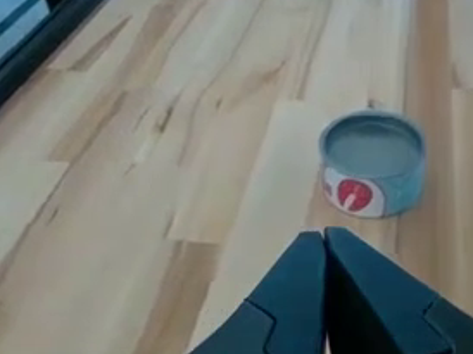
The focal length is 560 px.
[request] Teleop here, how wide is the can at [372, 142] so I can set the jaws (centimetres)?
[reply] 5.9 centimetres
